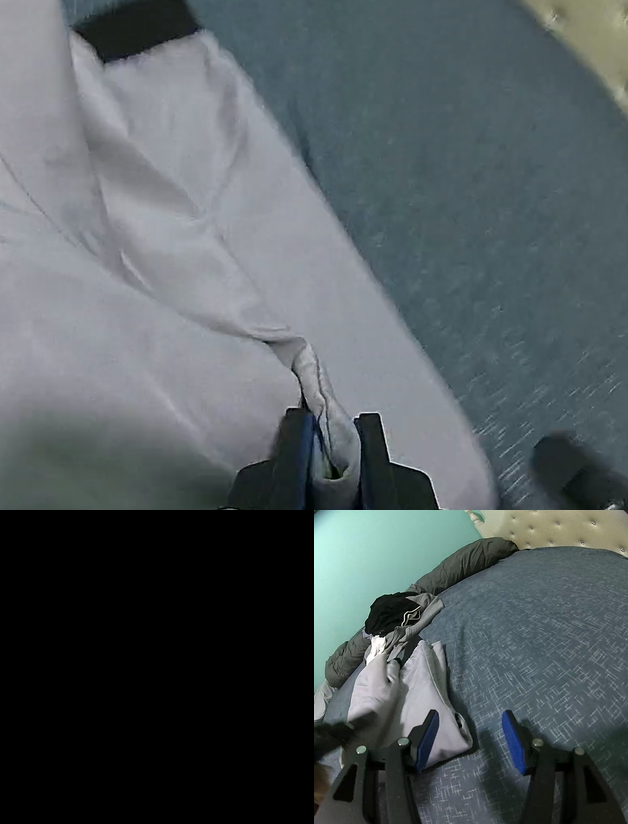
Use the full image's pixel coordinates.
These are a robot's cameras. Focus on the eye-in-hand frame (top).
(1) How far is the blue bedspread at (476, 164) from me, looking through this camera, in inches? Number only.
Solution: 15.6
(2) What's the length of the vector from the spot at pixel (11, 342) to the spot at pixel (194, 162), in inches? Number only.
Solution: 5.0
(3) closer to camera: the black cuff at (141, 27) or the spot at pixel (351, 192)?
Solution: black cuff at (141, 27)
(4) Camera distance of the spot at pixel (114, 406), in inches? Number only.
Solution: 4.4
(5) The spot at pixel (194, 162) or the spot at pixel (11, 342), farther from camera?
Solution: spot at pixel (194, 162)
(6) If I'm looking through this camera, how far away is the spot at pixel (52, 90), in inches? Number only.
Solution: 6.0
